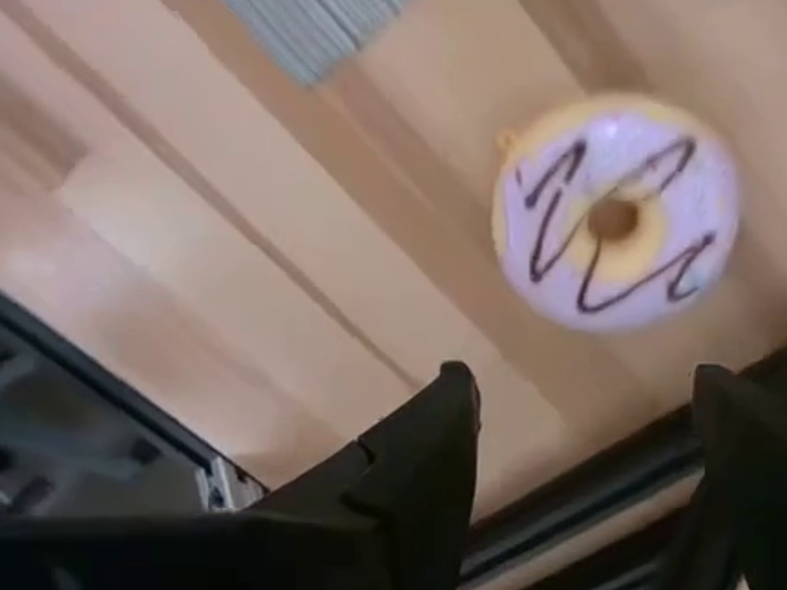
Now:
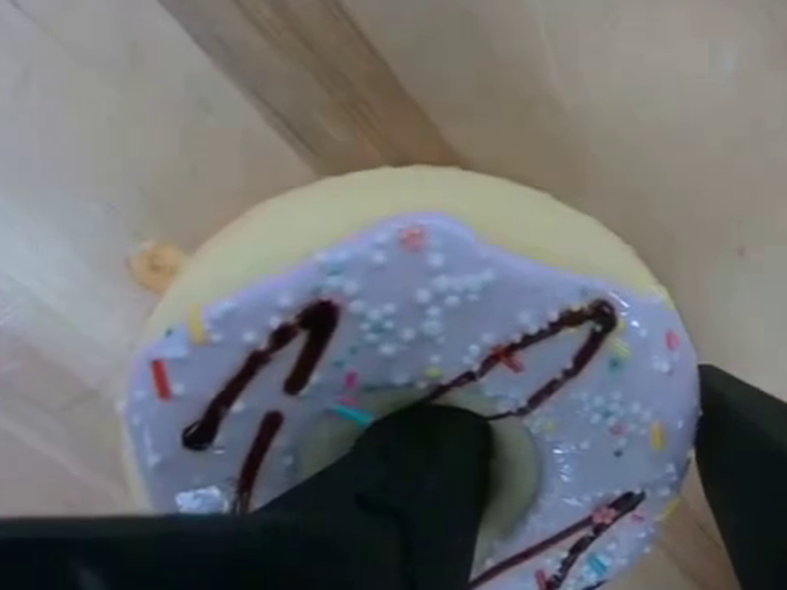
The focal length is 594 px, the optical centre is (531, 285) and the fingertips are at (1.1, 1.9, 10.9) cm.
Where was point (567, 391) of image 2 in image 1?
[677, 180]
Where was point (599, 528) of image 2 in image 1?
[696, 252]
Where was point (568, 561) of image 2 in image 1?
[681, 272]
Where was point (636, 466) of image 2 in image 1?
[712, 218]
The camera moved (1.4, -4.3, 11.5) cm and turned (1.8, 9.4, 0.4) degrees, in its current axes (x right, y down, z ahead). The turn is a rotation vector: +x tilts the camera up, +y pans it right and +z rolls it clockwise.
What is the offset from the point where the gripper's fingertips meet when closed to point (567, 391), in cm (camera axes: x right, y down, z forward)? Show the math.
In image 1: (677, 180)
Lens distortion: small
With the camera's turn undone = (677, 180) rotated by (-1.8, -9.4, -0.4) degrees = (576, 201)
Disparity in y = 201 − 391 = -190 px
Pixels from centre = 201 − 285 = -84 px
Depth = (focal length × move down − pixels from centre × move ahead) / disparity = (594 × (-4.3) − (-84) × 11.5) / (-190) = (-2554.2 − (-966)) / (-190) = -1588.2 / (-190) = 8.4 cm
Right of the camera = (x − centre x) × depth / focal length = (567 − 531) × 8.4 / 594 = 0.5 cm
Down from the camera = (y − centre y) × depth / focal length = (391 − 285) × 8.4 / 594 = 1.5 cm
From the fingertips = (right, down, depth) − fingertips = (0.5, 1.5, 8.4) − (1.1, 1.9, 10.9) = (-0.6, -0.4, -2.5) cm
Between the fingers? maybe
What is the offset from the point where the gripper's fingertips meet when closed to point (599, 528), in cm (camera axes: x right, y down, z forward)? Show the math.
In image 1: (696, 252)
Lens distortion: small
With the camera's turn undone = (696, 252) rotated by (-1.8, -9.4, -0.4) degrees = (594, 271)
Disparity in y = 271 − 528 = -257 px
Pixels from centre = 271 − 285 = -14 px
Depth = (focal length × move down − pixels from centre × move ahead) / disparity = (594 × (-4.3) − (-14) × 11.5) / (-257) = (-2554.2 − (-161)) / (-257) = -2393.2 / (-257) = 9.3 cm
Right of the camera = (x − centre x) × depth / focal length = (599 − 531) × 9.3 / 594 = 1.1 cm
Down from the camera = (y − centre y) × depth / focal length = (528 − 285) × 9.3 / 594 = 3.8 cm
From the fingertips = (right, down, depth) − fingertips = (1.1, 3.8, 9.3) − (1.1, 1.9, 10.9) = (0.0, 1.9, -1.6) cm
Between the fingers? maybe
